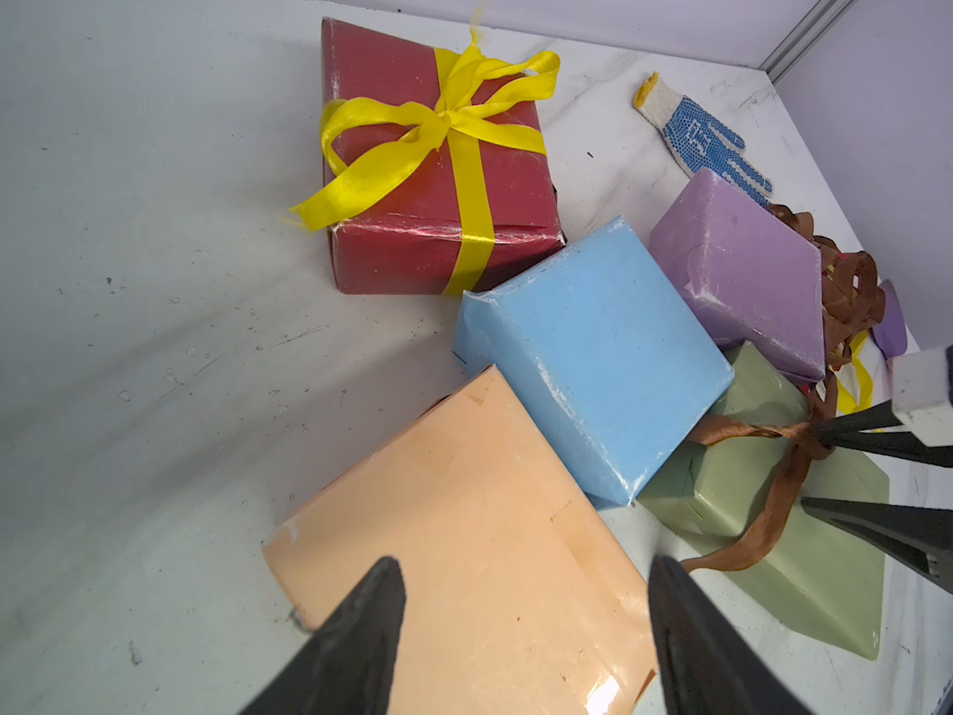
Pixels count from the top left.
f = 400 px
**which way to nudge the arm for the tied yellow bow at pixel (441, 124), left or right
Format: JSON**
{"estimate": "left"}

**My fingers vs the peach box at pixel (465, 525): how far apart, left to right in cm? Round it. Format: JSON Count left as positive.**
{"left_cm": 3}

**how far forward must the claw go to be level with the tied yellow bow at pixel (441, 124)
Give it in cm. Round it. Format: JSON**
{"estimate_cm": 19}

